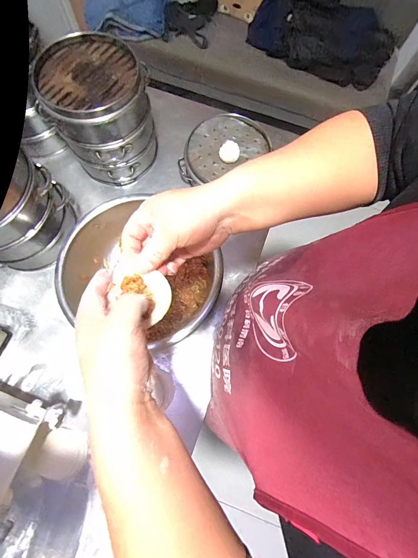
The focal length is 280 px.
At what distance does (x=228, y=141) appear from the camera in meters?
0.597

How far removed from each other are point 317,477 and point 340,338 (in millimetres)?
98

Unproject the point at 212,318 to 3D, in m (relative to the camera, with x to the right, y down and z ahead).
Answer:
(0.008, 0.082, 0.578)

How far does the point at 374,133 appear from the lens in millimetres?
273

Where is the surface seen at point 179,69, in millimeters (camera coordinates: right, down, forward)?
(-153, -1099, 1453)

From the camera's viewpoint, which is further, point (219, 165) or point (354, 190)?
point (219, 165)

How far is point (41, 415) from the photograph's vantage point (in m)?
0.442

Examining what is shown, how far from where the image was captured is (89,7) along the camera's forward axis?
1363 millimetres

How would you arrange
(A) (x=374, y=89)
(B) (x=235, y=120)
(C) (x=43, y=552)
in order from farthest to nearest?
(A) (x=374, y=89) > (B) (x=235, y=120) > (C) (x=43, y=552)

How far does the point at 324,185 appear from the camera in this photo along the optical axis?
0.934ft

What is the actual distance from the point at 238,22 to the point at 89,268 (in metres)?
1.696

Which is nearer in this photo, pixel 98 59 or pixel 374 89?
pixel 98 59

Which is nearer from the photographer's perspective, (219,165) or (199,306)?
(199,306)

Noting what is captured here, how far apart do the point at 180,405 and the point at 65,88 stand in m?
0.617

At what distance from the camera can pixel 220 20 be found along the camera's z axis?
1.508 metres

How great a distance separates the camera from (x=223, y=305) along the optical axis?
58.8 cm

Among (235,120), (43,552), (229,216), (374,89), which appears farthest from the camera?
(374,89)

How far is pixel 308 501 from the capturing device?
171mm

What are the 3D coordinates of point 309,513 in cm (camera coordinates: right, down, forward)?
(6.0, 14.0, 16.8)

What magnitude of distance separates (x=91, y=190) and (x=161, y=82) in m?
1.203

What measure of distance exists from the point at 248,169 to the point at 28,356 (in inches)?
21.71

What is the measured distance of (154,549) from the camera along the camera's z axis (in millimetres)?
197

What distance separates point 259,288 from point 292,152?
146 millimetres
